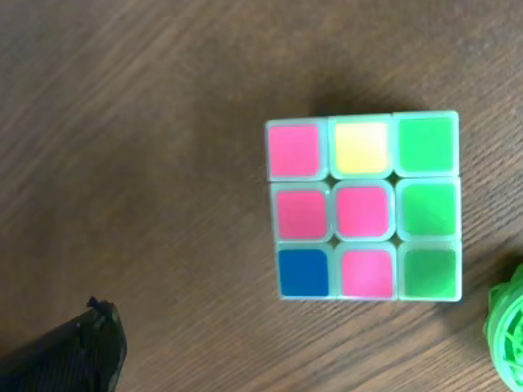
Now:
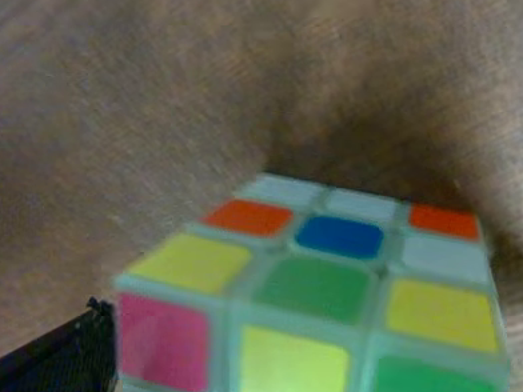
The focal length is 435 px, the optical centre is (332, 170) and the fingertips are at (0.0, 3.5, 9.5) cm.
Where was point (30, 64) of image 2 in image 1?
[149, 83]
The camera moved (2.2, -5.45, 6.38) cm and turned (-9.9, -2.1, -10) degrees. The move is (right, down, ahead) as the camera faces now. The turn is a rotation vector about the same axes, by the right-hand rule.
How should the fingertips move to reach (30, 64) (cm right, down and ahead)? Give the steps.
Same point in image 1: (149, 83)
Lens distortion: small
With the camera's turn undone = (149, 83) rotated by (9.9, 2.1, 10) degrees = (183, -28)
Parallax in x = 183 - 30 = 153 px
Pixels from centre = 183 - 332 = -149 px
Depth = (focal length · move right - pixels from centre · move ahead) / parallax = (435 · 2.2 - (-149) · 6.38) / 153 = (957 - (-950.62)) / 153 = 1907.62 / 153 = 12.5 cm
Right of the camera = (x - centre x) · depth / focal length = (30 - 332) · 12.5 / 435 = -8.7 cm
Down from the camera = (y - centre y) · depth / focal length = (64 - 170) · 12.5 / 435 = -3.0 cm
Offset = (right, down, depth) - fingertips = (-8.7, -3.0, 12.5) - (0.0, 3.5, 9.5) = (-8.7, -6.5, 3.0) cm
Between the fingers? no
